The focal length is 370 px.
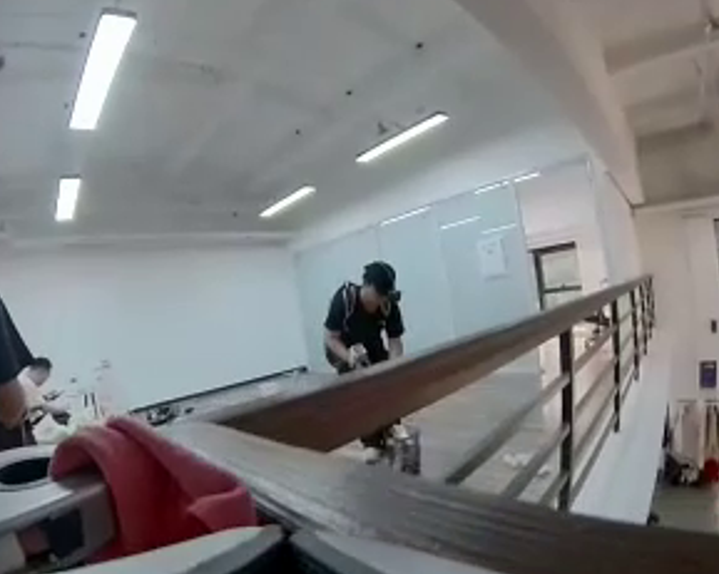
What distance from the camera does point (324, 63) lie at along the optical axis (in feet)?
12.52

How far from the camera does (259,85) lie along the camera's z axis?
3.92 metres

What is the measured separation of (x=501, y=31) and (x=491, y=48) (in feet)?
9.53

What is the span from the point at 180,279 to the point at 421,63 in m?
4.63

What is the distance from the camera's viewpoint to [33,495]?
0.10m

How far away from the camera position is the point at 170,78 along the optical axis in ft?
10.96

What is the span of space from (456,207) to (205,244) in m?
4.04

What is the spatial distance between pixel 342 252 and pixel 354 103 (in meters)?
2.44

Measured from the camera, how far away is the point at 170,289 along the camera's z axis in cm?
559.6

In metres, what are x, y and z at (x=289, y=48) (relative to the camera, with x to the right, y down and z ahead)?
(-0.602, -2.373, 3.452)

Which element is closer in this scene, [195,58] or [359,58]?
[195,58]

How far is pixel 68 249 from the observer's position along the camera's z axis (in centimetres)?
458.9

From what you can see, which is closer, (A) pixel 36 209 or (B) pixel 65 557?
(B) pixel 65 557

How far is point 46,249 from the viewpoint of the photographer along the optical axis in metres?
4.36

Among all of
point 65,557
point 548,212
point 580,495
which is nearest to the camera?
point 65,557

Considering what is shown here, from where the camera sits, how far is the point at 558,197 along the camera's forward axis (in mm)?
4815

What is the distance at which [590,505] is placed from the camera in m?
1.40

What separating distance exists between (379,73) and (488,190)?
191.5 cm

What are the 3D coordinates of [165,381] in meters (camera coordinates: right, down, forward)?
(-3.066, 1.455, 5.306)

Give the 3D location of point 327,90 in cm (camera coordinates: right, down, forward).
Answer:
(-32.1, -232.9, 430.5)

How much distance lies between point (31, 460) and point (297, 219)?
698.8 centimetres

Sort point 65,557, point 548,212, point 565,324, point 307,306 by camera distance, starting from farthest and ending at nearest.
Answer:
point 307,306 > point 548,212 > point 565,324 > point 65,557

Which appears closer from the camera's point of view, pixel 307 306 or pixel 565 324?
pixel 565 324
